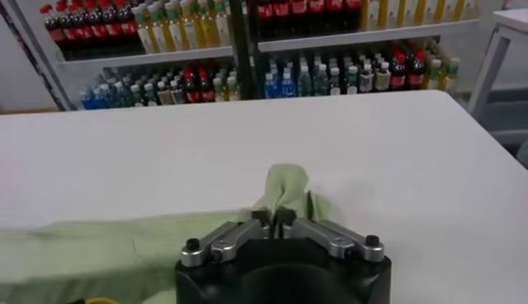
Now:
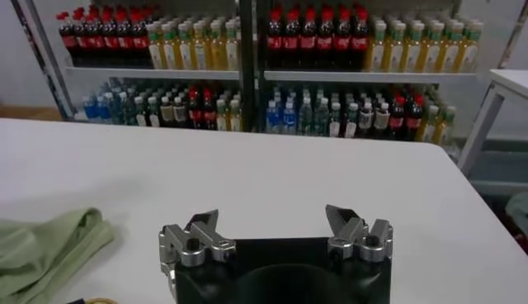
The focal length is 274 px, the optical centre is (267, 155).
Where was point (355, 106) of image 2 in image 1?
[355, 69]
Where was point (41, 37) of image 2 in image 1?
[28, 35]
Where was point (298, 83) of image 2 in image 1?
[294, 52]
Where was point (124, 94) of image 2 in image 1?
[119, 84]
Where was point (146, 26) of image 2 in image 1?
[132, 9]
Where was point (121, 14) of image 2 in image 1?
[105, 0]
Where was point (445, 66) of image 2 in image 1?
[446, 15]
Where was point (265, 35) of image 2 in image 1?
[255, 4]
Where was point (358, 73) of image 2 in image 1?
[354, 33]
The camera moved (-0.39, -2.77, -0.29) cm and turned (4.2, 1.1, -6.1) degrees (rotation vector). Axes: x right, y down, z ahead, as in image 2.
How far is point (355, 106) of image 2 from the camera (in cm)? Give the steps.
In image 1: (355, 69)
Lens distortion: small
Corrected for the turn = (355, 69) rotated by (-4.2, -1.1, 6.1) degrees = (355, 100)
Disparity in y = 100 - 106 = -6 px, too small to triangulate
Depth ~ 125.2 cm
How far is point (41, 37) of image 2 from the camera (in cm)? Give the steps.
In image 1: (28, 35)
Lens distortion: small
Corrected for the turn = (28, 35) rotated by (-4.2, -1.1, 6.1) degrees = (39, 32)
Disparity in y = 32 - 37 = -5 px, too small to triangulate
Depth ~ 193.6 cm
